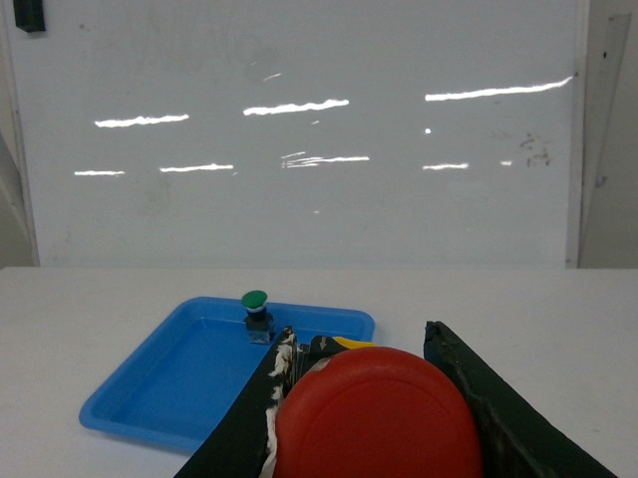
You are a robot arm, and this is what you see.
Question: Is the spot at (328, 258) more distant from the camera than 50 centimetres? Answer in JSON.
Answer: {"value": true}

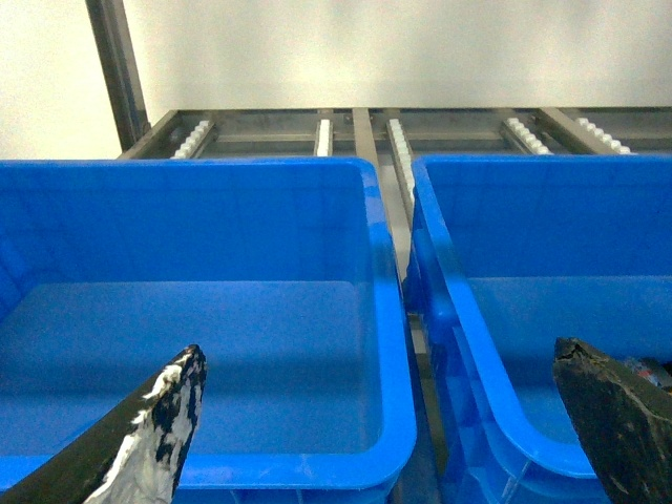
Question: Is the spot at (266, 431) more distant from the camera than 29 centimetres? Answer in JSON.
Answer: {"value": true}

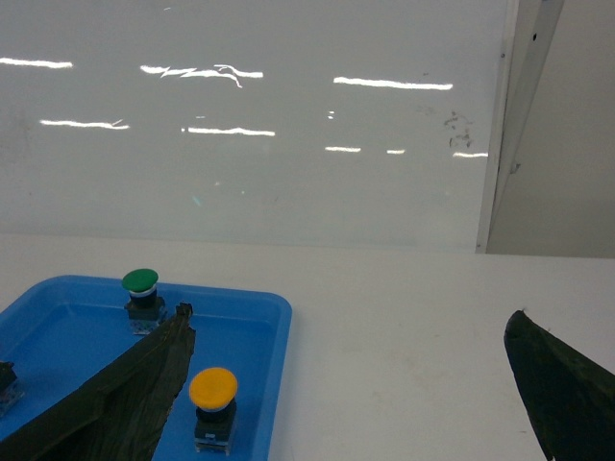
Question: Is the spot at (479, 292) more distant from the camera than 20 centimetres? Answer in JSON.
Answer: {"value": true}

